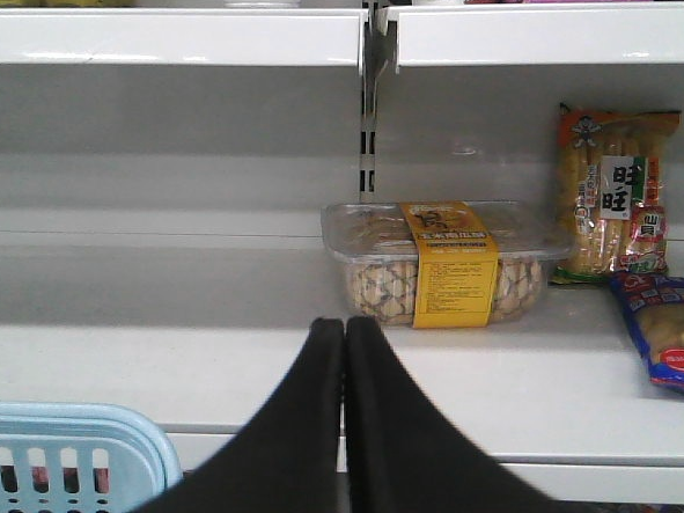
Q: Would you say the yellow label at [457, 251] is less than 200 mm from the gripper's fingertips? (Y/N)
A: N
Q: State the distance between the gripper fingertips and the light blue slotted plastic basket at [46, 457]. In millimetres, please.
A: 271 mm.
